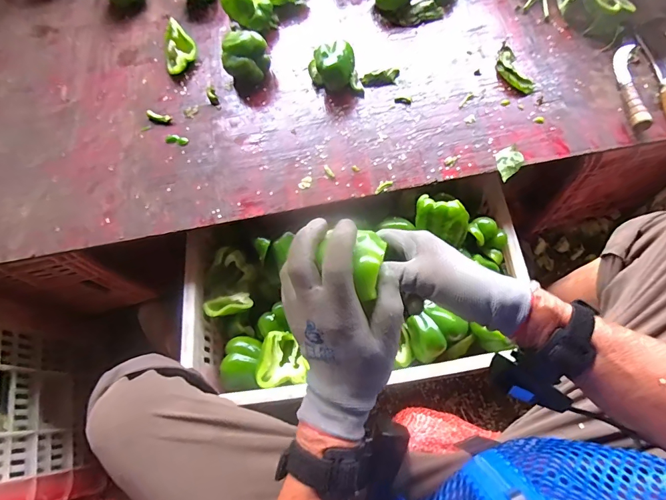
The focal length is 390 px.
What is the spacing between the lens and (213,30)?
73.6cm

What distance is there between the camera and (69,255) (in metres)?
0.657

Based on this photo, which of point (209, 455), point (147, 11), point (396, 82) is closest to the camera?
point (209, 455)

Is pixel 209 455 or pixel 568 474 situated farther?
pixel 209 455

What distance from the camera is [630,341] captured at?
286 mm

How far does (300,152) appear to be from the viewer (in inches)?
23.82

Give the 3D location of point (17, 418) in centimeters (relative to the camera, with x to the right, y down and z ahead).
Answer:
(-49.2, 26.5, 66.8)

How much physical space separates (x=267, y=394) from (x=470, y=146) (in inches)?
17.96

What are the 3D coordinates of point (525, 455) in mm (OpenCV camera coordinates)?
(129, 137, 247)

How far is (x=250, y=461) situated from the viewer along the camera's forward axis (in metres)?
0.398

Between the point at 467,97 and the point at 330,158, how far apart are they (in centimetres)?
24.3

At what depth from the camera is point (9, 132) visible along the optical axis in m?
0.693

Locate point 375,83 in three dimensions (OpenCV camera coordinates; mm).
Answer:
(73, -274, 637)

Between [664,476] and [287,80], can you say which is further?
[287,80]

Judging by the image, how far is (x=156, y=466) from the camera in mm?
392

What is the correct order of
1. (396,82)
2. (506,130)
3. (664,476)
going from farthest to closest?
(396,82) → (506,130) → (664,476)

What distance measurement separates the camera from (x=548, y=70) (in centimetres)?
60.5

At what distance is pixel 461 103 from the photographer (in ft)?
1.965

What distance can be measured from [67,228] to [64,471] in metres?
0.430

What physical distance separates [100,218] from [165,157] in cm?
13.0

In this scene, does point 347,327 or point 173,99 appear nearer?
point 347,327

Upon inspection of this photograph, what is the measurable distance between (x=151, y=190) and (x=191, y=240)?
93 mm

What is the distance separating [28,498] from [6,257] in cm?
37.4
